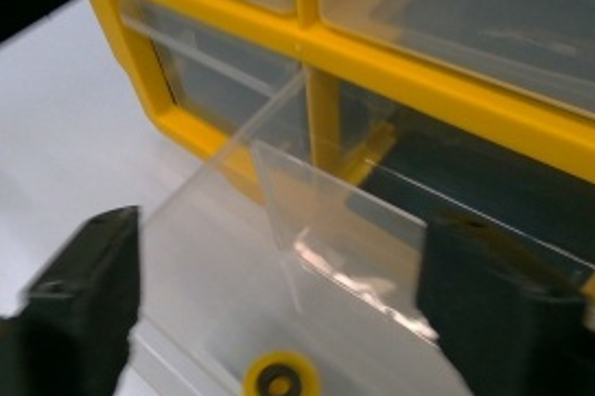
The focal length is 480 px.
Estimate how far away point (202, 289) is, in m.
0.205
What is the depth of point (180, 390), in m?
0.119
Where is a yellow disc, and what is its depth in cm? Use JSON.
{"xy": [281, 379], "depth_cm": 18.5}
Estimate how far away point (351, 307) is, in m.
0.225
